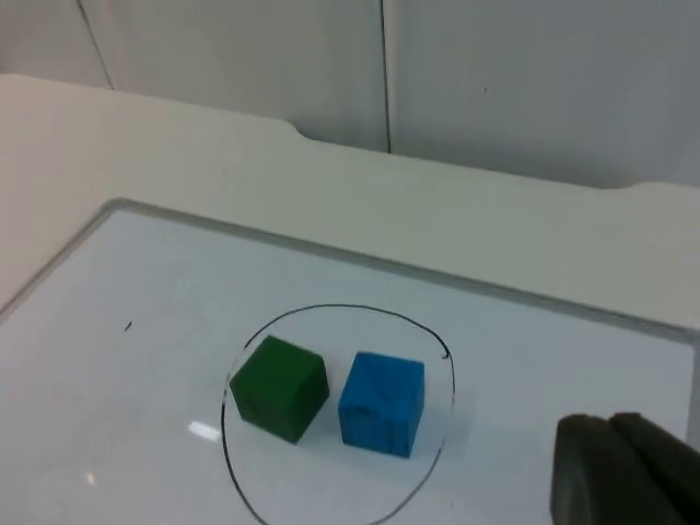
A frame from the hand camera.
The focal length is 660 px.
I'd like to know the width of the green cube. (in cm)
6.9 cm

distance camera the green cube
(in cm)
46.2 cm

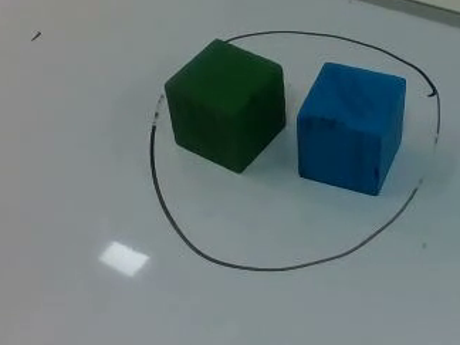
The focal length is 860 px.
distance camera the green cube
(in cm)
48.1 cm

